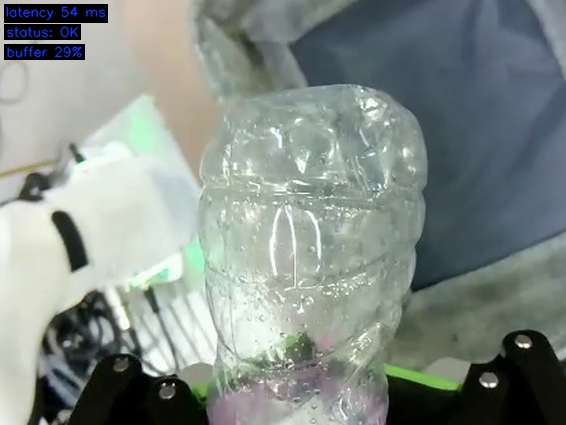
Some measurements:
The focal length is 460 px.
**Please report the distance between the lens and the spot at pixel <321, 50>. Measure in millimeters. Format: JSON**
{"answer_mm": 313}

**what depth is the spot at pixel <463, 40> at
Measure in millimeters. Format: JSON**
{"answer_mm": 276}

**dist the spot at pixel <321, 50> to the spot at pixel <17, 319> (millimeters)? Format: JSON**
{"answer_mm": 306}

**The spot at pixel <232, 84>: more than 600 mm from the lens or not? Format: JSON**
{"answer": false}

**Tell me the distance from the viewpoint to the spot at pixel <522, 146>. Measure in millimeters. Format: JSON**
{"answer_mm": 280}

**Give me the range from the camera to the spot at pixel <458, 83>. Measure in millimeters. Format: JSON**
{"answer_mm": 286}

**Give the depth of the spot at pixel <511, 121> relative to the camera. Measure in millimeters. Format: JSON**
{"answer_mm": 279}

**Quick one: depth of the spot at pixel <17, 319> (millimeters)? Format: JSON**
{"answer_mm": 317}

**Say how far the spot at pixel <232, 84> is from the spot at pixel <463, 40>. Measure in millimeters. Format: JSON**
{"answer_mm": 153}

